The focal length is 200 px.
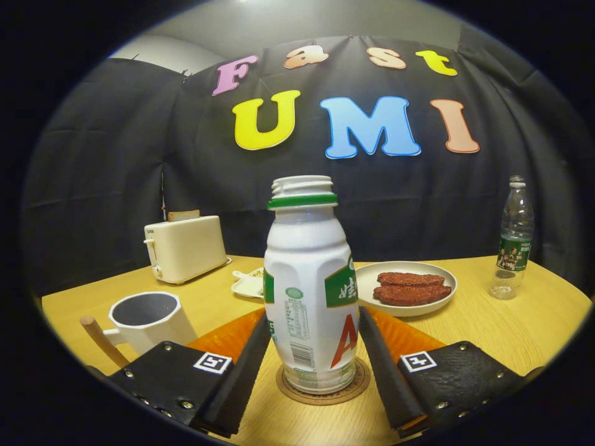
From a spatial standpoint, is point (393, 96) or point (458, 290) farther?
point (393, 96)

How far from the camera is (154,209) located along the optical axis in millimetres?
780

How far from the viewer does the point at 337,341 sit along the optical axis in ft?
0.322

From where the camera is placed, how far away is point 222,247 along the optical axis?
563mm

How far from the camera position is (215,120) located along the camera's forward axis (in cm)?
73.2

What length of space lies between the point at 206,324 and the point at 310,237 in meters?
0.271

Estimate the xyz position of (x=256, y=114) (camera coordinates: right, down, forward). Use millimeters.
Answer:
(-169, -488, 679)

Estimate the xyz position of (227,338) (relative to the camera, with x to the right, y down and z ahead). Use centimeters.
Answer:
(-4.4, 7.7, 9.7)

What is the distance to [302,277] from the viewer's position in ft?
0.309

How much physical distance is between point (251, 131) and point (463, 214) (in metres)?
0.837

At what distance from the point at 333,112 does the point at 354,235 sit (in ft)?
1.615

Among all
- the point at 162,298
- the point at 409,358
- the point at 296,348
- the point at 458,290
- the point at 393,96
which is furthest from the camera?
the point at 393,96

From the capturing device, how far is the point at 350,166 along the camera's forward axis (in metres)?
0.610

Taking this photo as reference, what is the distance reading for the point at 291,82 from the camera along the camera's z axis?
61.8cm

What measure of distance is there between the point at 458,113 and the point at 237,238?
40.28 inches

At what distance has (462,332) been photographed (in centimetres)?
16.1

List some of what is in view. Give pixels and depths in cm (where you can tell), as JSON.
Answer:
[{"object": "small white dish", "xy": [249, 284], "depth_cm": 38.4}, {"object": "table", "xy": [505, 328]}, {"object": "white cup", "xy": [149, 316]}, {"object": "plate", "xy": [375, 275], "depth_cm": 36.8}, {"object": "round brown coaster", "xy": [323, 398]}, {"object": "clear water bottle", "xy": [514, 238]}]

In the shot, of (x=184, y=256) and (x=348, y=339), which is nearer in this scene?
(x=348, y=339)
